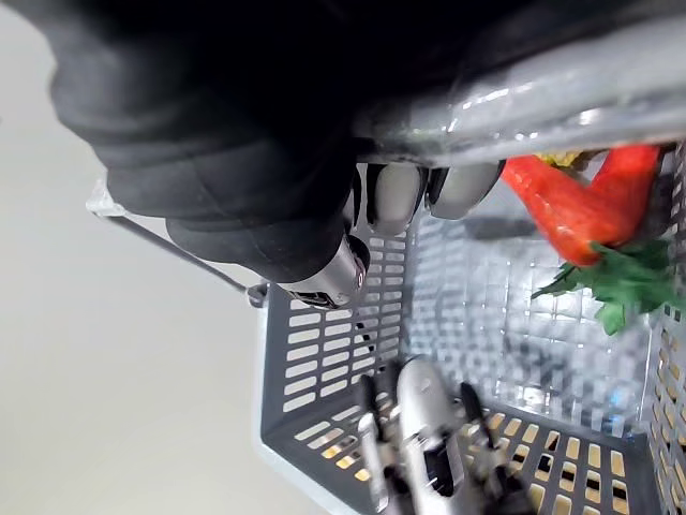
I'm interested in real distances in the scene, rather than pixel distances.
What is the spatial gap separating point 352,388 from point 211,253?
31.4 centimetres

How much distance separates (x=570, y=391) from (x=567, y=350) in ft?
0.115

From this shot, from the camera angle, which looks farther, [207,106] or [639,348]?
[639,348]

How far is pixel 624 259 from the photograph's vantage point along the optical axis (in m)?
0.223

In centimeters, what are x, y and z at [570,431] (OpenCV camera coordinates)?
(19.4, 13.3, 26.4)

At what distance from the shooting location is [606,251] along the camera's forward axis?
0.761ft

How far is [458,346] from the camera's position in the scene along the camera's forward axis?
1.115ft

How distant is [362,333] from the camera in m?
0.357

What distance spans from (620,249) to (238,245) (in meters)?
0.280

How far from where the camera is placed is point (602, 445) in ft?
0.807

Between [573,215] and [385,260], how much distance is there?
0.574 ft

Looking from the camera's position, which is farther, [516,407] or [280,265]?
[516,407]

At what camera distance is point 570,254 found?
249 mm

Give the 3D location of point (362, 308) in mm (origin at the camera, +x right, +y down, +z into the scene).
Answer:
(31, 42, 353)

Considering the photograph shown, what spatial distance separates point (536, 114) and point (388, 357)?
35.6cm

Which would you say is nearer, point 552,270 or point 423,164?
point 423,164

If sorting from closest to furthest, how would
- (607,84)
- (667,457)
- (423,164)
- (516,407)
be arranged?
1. (607,84)
2. (423,164)
3. (667,457)
4. (516,407)

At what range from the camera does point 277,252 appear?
0.235 ft

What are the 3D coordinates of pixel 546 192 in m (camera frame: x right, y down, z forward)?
(0.168, -0.061, 0.256)

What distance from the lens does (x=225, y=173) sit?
5.5 centimetres

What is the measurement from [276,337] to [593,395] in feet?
0.882

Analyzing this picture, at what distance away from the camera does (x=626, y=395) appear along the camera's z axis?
0.247 meters

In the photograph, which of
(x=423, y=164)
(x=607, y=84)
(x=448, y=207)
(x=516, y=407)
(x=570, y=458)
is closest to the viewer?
(x=607, y=84)
